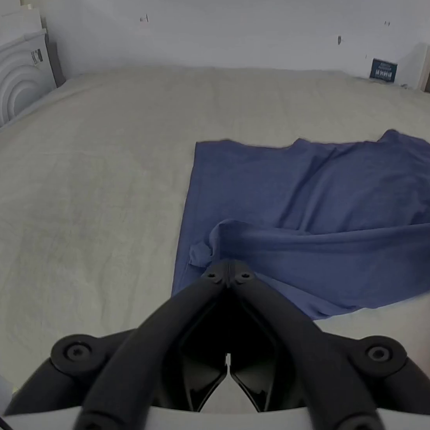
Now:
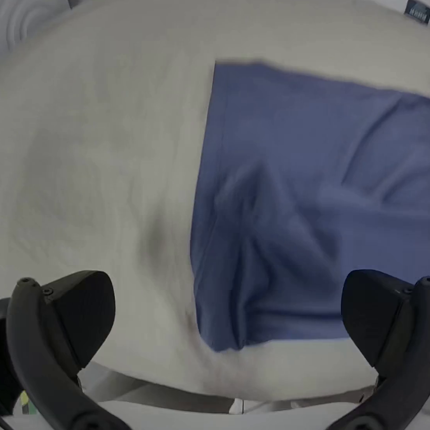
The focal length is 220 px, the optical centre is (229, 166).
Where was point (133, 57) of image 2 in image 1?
[102, 170]
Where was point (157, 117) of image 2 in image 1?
[121, 244]
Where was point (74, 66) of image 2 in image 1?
[53, 169]
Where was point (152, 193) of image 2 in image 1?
[119, 314]
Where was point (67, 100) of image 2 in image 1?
[46, 210]
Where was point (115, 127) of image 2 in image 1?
[88, 250]
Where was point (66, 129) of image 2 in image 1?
[47, 242]
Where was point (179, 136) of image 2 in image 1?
[139, 265]
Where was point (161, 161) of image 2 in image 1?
[125, 287]
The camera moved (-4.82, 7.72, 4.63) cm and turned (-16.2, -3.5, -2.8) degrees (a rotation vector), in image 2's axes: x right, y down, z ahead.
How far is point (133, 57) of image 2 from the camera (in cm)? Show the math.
Match in image 1: (102, 170)
Lens distortion: too large to triangulate
Depth by eye ~ 32.5 cm
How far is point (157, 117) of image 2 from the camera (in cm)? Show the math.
Match in image 1: (121, 244)
Lens distortion: too large to triangulate
Depth by eye ~ 24.6 cm
